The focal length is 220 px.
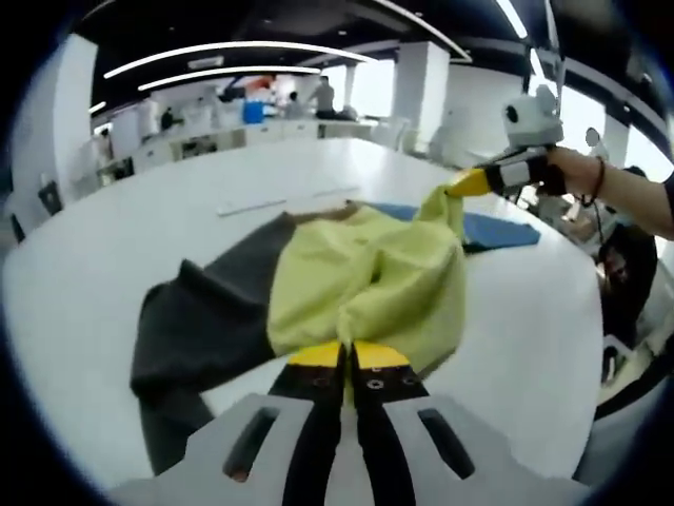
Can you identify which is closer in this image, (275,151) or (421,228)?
(421,228)

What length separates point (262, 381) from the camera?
0.14 m

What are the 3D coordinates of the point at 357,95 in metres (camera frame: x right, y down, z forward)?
(0.311, -3.761, 4.601)

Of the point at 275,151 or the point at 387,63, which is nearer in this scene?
the point at 275,151

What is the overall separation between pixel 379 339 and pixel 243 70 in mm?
6659

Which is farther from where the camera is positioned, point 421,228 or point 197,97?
point 197,97

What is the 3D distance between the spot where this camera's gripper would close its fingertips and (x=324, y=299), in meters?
0.06

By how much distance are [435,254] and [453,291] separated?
1.21 inches

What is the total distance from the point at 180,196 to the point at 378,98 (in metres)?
5.13

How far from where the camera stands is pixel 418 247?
167mm

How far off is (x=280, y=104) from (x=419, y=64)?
3162 mm

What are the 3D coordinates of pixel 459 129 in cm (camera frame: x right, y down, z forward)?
(229.7, -237.4, 359.5)

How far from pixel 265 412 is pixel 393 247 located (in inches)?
5.65

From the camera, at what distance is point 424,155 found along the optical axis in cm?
322.8

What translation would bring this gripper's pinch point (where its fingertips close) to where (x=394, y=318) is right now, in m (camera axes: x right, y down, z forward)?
(0.033, -0.008, 0.004)

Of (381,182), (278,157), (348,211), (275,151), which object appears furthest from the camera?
(275,151)

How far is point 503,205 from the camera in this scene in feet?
1.70

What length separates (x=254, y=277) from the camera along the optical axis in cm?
21.6

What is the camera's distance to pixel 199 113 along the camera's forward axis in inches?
56.62

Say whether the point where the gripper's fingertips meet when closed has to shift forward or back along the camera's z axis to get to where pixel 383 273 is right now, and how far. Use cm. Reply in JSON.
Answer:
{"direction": "forward", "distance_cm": 2.6}

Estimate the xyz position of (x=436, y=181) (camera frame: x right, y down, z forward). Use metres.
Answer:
(0.261, -0.188, 0.581)

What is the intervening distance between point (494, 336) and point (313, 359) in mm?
191

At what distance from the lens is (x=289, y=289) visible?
208mm

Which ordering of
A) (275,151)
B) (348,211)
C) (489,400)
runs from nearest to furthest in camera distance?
(489,400)
(348,211)
(275,151)

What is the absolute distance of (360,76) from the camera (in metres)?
4.33

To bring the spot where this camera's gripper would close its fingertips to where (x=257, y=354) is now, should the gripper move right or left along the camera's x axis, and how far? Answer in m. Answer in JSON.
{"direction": "left", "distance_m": 0.064}

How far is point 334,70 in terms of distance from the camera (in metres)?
4.66
